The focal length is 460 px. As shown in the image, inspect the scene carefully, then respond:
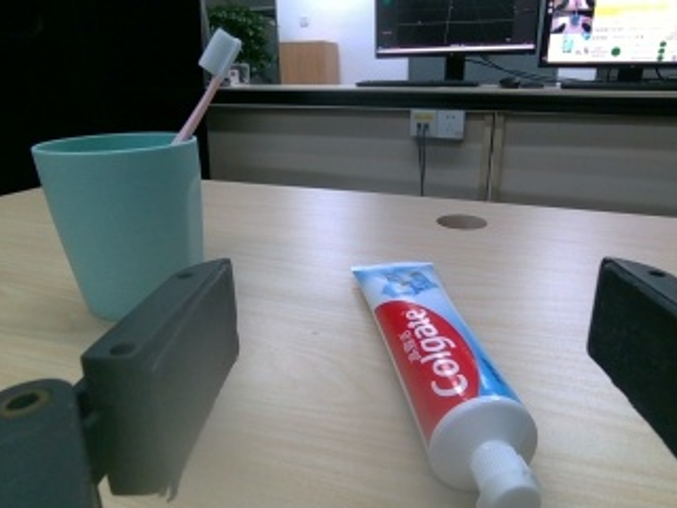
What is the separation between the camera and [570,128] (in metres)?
1.290

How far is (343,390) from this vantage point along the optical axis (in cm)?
21.2

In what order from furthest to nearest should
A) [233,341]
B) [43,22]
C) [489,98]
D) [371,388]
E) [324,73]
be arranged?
[324,73]
[43,22]
[489,98]
[371,388]
[233,341]

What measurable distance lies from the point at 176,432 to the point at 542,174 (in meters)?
1.477

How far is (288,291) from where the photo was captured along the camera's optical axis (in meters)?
0.314

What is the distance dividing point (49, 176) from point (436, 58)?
5.906 feet

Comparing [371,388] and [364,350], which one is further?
[364,350]

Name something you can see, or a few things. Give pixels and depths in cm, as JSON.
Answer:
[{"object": "Colgate toothpaste tube", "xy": [434, 367], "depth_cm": 17.2}]

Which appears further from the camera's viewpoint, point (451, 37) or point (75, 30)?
point (451, 37)

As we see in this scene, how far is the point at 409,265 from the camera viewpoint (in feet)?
1.000

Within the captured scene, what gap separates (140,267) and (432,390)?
184 mm

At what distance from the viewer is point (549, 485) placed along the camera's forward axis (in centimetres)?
15.9

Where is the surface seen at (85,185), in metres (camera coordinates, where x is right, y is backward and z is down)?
(-0.128, -0.243, -0.035)

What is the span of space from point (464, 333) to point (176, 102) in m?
1.551

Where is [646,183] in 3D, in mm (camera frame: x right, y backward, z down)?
(899, -1271, -207)

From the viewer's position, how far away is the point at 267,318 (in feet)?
0.917

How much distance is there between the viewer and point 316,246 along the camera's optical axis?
395mm

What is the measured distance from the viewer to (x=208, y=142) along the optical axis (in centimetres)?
158.6
